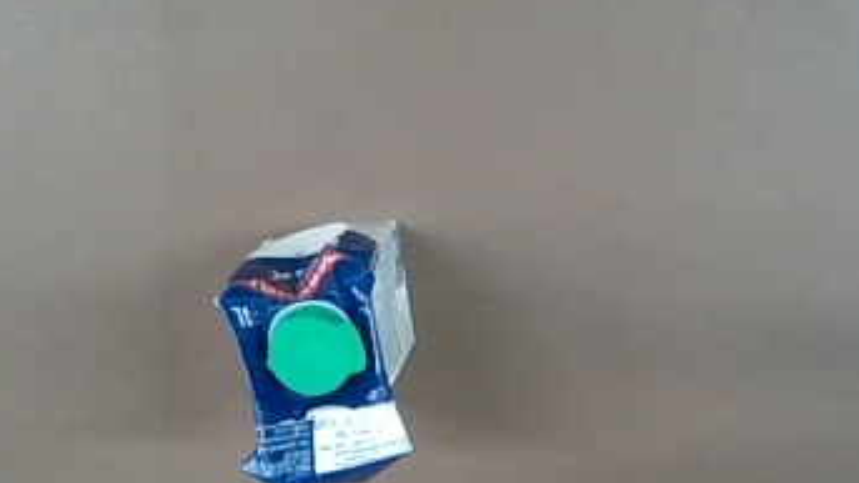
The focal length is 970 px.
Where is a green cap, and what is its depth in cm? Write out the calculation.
Location: (319, 349)
Endpoints: (286, 311), (340, 386)
Size in pixels = √((340 - 286)² + (386 - 311)²) = 92 px
Physical size ≈ 3.3 cm
Depth = focal length × physical size / size in pixels = 970 × 3.3 / 92 = 34.8 cm
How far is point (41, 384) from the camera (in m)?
0.544
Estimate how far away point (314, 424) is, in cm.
34.9
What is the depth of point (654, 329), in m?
0.540
